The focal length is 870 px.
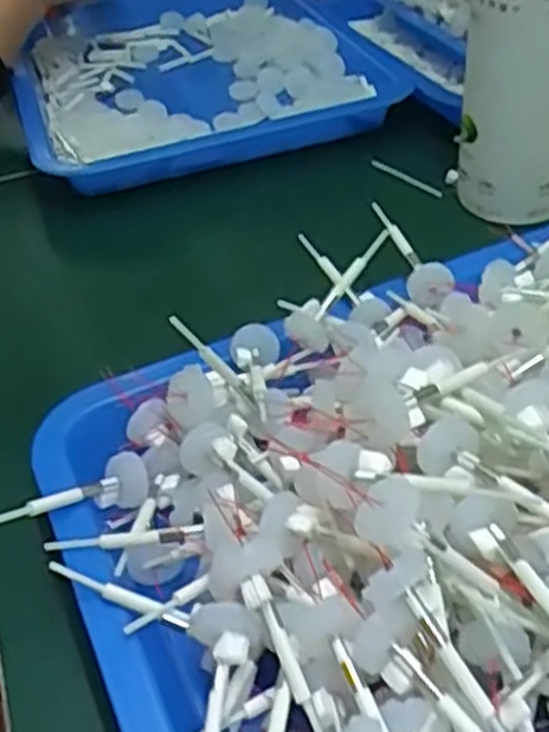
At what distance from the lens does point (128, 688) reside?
274mm

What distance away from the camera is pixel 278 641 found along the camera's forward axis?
26.9cm

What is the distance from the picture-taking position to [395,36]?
0.710 metres

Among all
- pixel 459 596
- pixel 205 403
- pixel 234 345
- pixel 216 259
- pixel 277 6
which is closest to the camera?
pixel 459 596

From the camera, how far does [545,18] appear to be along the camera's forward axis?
428 millimetres

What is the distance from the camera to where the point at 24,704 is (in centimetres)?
32.7

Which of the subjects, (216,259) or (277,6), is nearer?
(216,259)

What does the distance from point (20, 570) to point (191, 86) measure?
48.1 cm

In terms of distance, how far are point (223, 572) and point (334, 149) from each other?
0.382 meters

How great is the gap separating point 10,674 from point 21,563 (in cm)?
4.4

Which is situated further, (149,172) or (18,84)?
(18,84)

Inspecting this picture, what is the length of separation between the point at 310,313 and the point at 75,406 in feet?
0.355

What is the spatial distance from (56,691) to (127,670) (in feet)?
0.215

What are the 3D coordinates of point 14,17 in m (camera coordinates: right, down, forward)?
(-0.200, -0.269, 0.659)

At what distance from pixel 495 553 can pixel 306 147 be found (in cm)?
38.5

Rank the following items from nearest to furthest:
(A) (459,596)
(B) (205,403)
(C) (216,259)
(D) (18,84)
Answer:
(A) (459,596)
(B) (205,403)
(C) (216,259)
(D) (18,84)

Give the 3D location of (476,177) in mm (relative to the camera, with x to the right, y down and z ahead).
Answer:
(117, -110, 500)

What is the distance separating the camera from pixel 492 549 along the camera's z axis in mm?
267

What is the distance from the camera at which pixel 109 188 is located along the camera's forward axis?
558 millimetres

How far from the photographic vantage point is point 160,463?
35.7 centimetres

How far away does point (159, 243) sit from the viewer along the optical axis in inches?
21.12

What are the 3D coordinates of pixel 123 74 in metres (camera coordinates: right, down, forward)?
(-0.126, -0.243, 0.714)

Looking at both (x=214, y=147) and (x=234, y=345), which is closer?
(x=234, y=345)
